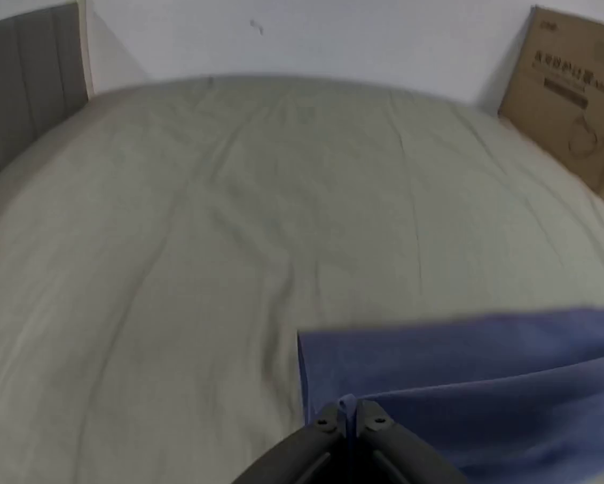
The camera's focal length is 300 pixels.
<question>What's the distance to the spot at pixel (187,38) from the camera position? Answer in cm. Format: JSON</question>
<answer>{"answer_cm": 80.7}</answer>
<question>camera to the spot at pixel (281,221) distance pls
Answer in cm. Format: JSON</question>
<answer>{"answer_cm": 32.1}</answer>
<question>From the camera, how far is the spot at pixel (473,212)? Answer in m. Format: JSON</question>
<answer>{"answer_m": 0.367}</answer>
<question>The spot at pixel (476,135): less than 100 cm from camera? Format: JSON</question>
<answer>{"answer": true}</answer>
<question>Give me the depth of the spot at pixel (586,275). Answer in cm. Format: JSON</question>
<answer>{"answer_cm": 29.1}</answer>
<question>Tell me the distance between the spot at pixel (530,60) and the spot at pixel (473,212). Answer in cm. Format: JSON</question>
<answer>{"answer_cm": 94.1}</answer>
